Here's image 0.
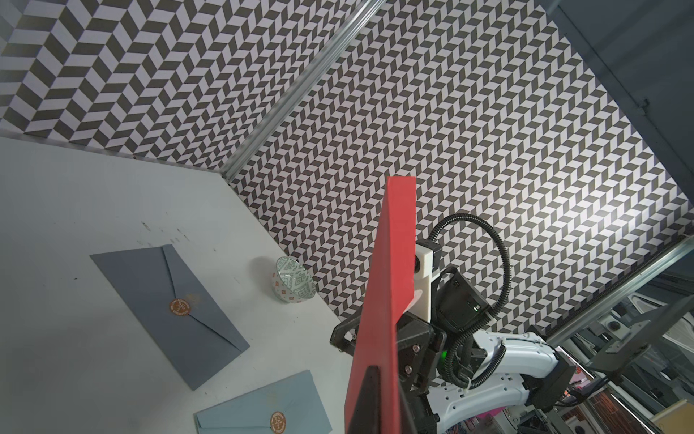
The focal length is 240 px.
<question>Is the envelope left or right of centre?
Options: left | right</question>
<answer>left</answer>
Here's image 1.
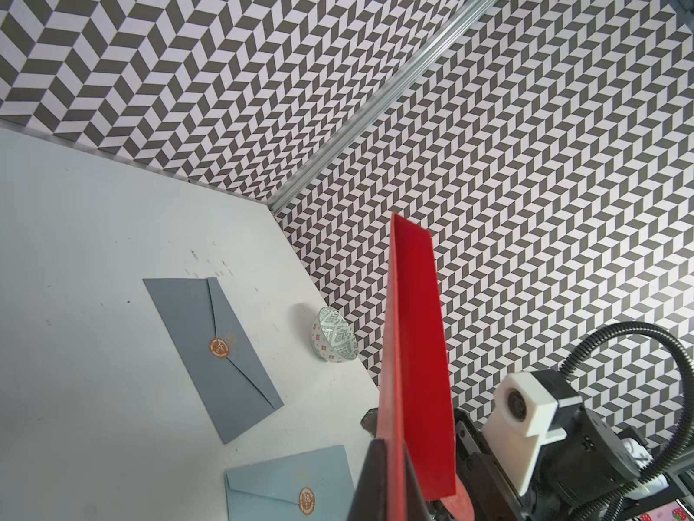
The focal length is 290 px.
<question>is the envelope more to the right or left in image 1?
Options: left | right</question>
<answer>left</answer>
